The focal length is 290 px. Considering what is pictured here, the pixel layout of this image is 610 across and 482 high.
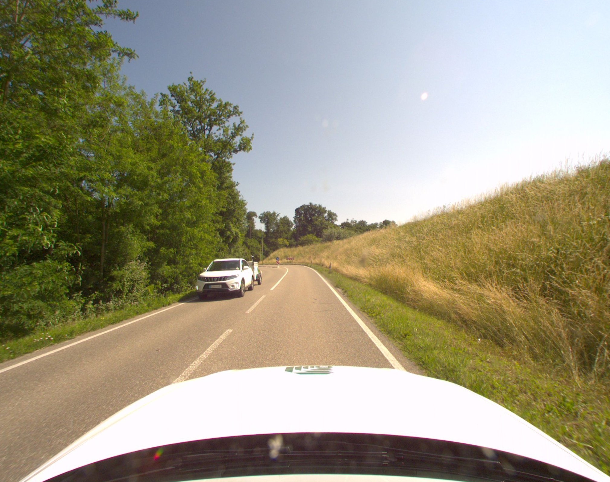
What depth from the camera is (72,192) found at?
10.0m

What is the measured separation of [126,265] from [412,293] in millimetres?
11951

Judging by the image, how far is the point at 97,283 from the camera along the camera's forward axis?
11.9 meters

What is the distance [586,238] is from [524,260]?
1188 mm

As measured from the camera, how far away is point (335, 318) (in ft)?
22.8

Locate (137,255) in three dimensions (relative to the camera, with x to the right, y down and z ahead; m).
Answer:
(-7.56, 0.65, 13.10)

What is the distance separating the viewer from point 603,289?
4880 millimetres

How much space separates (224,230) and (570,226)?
29764 millimetres

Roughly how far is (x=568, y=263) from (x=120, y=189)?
14333 millimetres

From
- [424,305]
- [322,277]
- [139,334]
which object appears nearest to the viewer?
[139,334]

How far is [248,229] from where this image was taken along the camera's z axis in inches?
1793

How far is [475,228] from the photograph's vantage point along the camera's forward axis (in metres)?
12.4

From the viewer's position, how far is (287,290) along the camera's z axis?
13424mm

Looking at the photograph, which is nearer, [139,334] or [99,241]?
[139,334]

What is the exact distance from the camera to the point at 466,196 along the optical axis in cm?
1837

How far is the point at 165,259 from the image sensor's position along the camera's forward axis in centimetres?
1566

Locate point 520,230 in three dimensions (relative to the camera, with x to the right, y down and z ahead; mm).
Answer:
(6313, -286, 8608)

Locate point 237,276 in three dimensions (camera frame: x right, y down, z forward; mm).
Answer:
(-2809, 1484, 11995)

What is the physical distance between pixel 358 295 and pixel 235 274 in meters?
5.15

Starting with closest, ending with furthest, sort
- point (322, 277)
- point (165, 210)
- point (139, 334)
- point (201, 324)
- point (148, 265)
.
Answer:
1. point (139, 334)
2. point (201, 324)
3. point (148, 265)
4. point (165, 210)
5. point (322, 277)

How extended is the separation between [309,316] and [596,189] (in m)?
8.65

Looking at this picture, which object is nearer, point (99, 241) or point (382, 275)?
point (382, 275)

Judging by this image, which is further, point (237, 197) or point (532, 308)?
point (237, 197)
